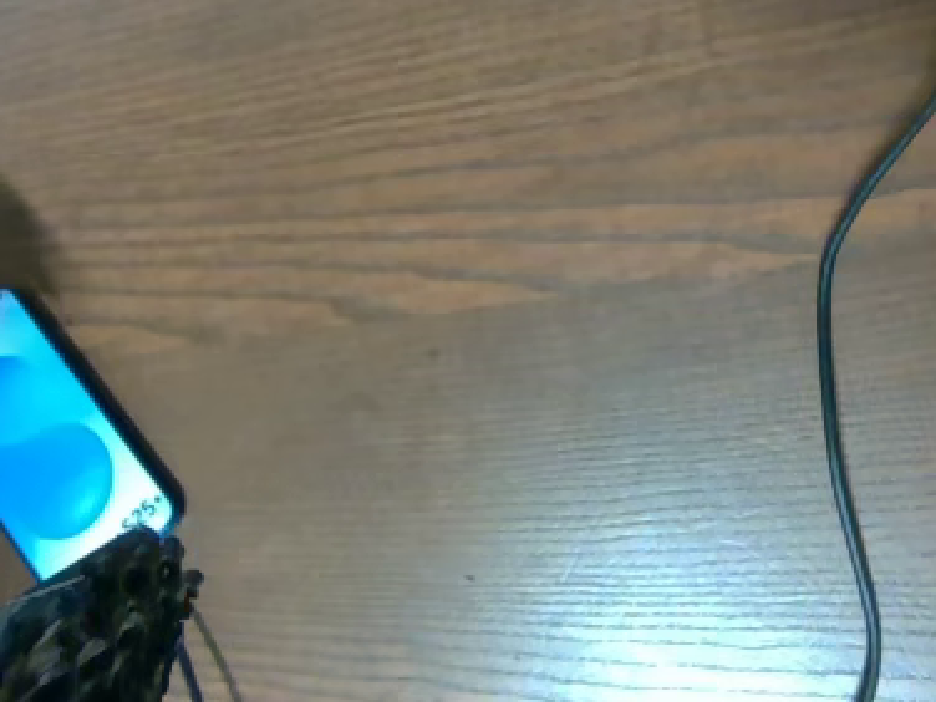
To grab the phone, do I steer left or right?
Left.
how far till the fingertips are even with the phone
244 millimeters.
